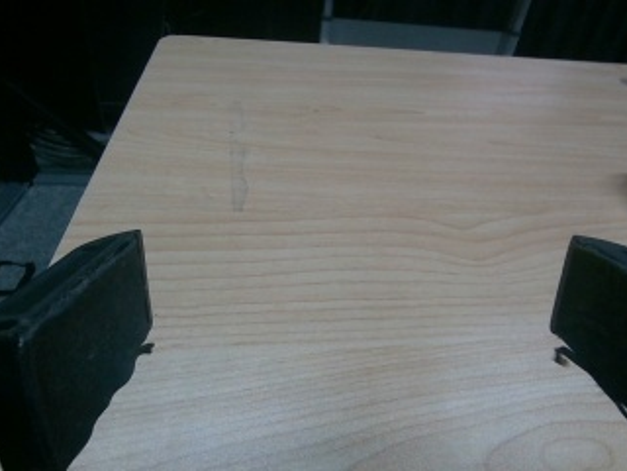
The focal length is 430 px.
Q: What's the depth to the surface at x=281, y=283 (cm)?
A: It's 18.7 centimetres away.
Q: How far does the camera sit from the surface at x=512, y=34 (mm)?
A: Roughly 1461 millimetres.
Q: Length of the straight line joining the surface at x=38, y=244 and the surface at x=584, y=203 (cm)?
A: Roughly 110.5 centimetres.
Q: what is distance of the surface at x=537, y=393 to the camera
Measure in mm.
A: It's about 155 millimetres away.
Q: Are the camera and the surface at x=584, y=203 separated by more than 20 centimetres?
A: yes
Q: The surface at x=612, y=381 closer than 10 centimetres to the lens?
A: yes
